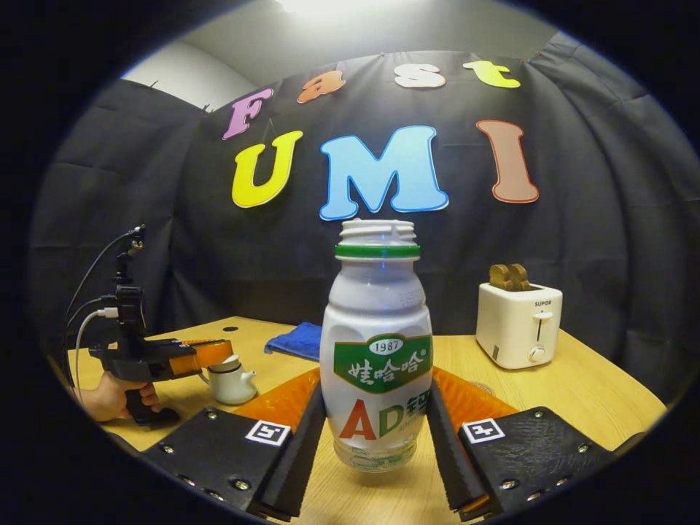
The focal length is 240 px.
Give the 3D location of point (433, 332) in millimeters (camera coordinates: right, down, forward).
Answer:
(220, 214, 568)

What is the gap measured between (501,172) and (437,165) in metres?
0.188

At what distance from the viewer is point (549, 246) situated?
463mm

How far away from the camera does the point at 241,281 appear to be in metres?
0.783

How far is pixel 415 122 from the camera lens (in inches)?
22.24

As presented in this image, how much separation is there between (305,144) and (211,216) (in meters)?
0.497

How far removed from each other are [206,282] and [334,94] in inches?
37.60

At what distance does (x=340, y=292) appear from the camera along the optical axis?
98 mm

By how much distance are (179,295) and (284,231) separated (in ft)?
1.816

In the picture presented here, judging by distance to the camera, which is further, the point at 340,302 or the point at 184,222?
the point at 184,222

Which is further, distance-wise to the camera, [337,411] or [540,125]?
[540,125]

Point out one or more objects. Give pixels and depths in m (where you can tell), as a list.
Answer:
- bench (584, 386)
- water bottle (377, 350)
- teapot (231, 380): 0.273 m

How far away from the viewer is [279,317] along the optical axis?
746 mm

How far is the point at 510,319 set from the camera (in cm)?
31.2

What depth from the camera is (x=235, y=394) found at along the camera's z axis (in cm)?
26.8

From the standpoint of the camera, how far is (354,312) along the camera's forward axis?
92 mm

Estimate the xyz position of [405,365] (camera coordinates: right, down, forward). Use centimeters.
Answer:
(2.2, 4.8, 8.5)

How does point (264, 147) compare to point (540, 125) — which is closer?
point (540, 125)
